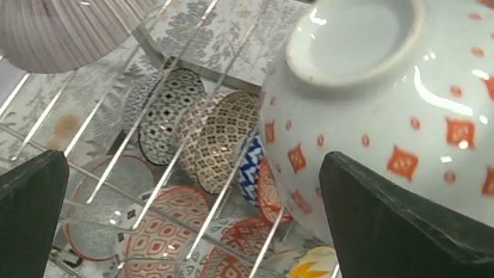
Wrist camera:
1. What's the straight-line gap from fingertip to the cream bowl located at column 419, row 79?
About 7.8 cm
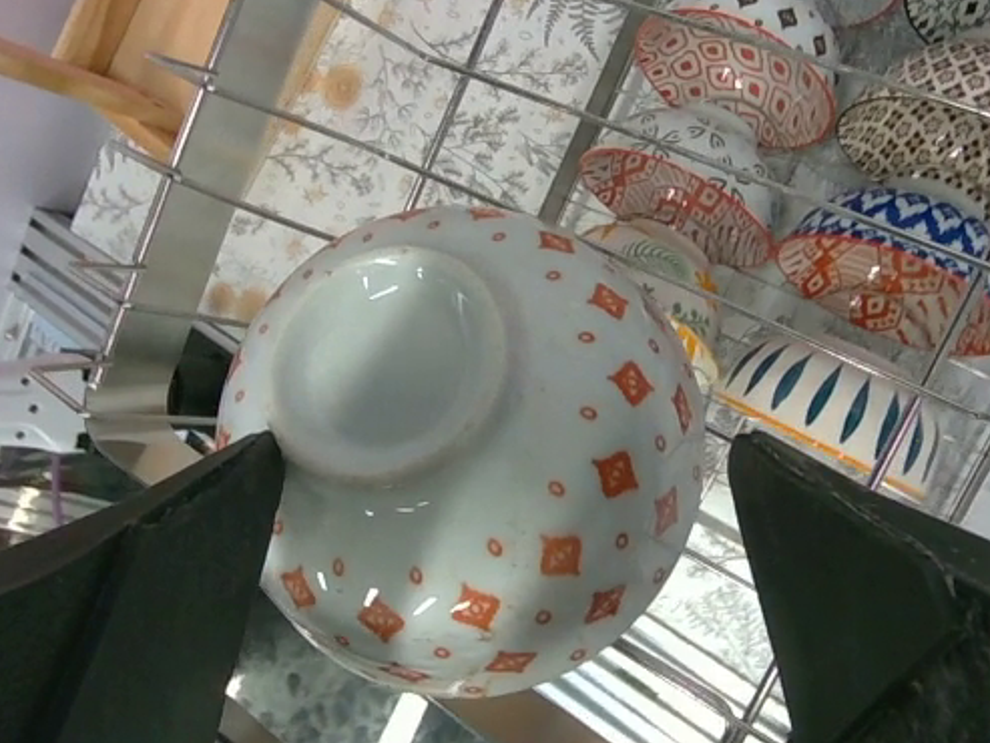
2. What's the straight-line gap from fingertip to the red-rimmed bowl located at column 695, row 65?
About 33.7 cm
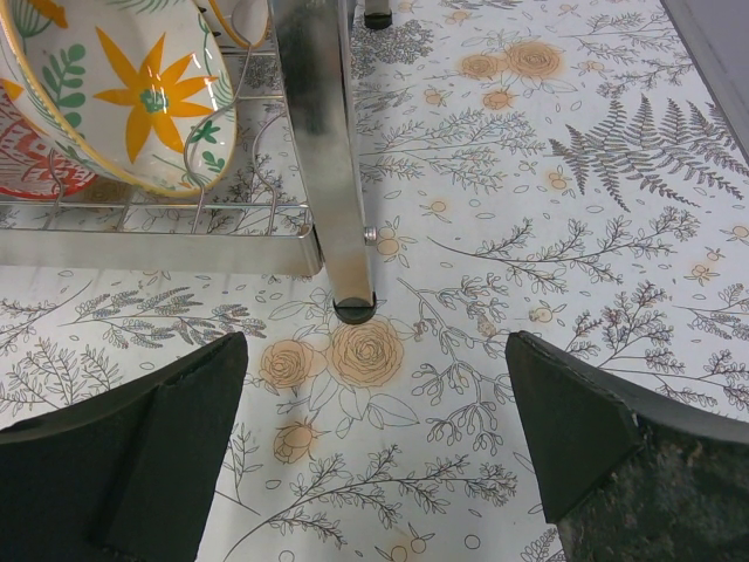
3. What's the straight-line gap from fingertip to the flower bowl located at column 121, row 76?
About 21.4 cm
